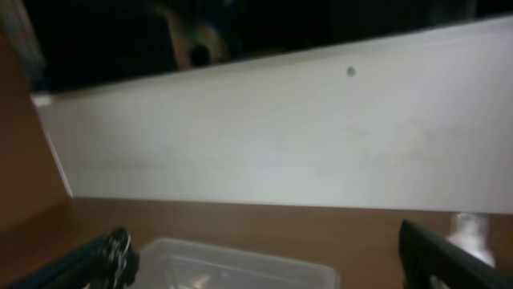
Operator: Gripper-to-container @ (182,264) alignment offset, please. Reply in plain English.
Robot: 0.13 m to the left and 0.31 m down in the gripper frame.
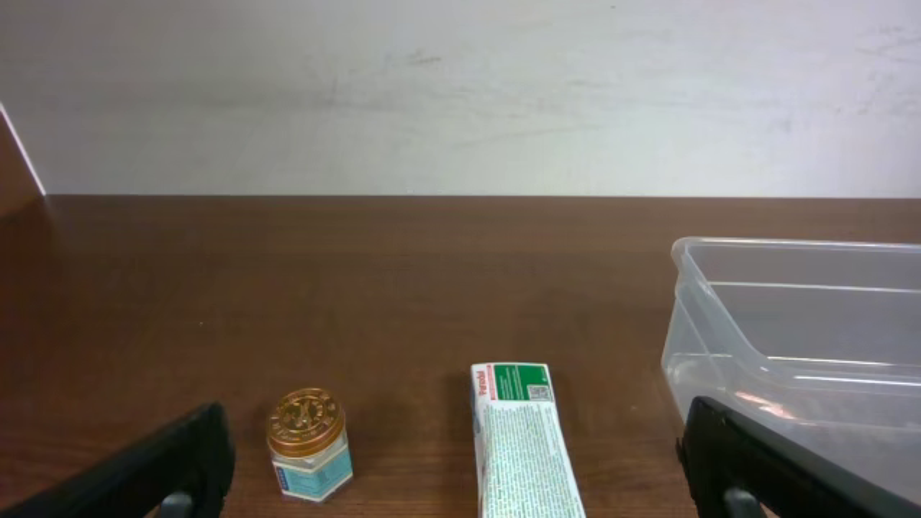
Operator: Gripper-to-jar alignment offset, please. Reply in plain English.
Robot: 0.08 m to the left and 0.11 m down in the gripper frame.
